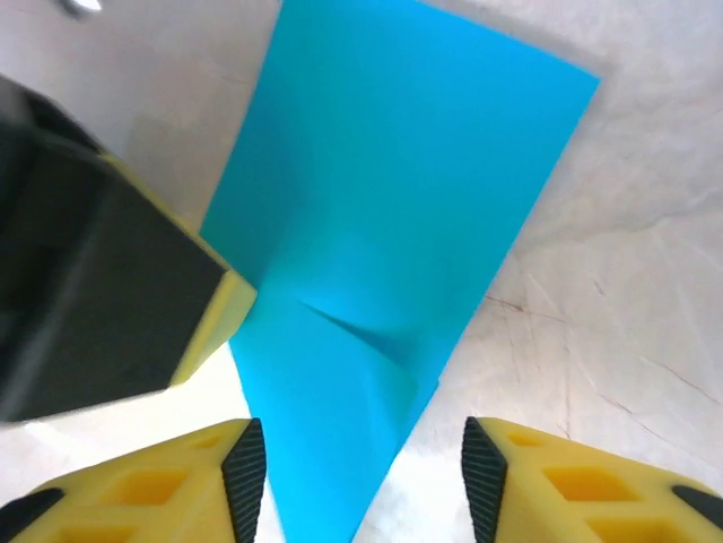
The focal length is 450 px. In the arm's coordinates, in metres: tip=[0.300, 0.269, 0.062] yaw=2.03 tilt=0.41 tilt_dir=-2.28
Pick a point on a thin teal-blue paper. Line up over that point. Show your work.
Thin teal-blue paper: pixel (404, 135)
Where the gripper would land: (389, 366)
Gap right in the image ≈ 0.005 m
Gap up in the image ≈ 0.073 m
Image right, in the arm's axes = (cos(yaw), sin(yaw)) = (cos(2.03), sin(2.03)) = (-0.443, 0.896)
Image up, in the arm's axes = (-sin(yaw), cos(yaw)) = (-0.896, -0.443)
Move = gap right × image right + gap up × image up = 0.005 × (-0.443, 0.896) + 0.073 × (-0.896, -0.443) = (-0.068, -0.028) m
New position = tip + move = (0.300, 0.269) + (-0.068, -0.028) = (0.232, 0.241) m
Distance to move = √((-0.068)² + (-0.028)²) = 0.074 m
Lined up to begin with (within 0.02 m)? 0.074 ≥ 0.02, so no
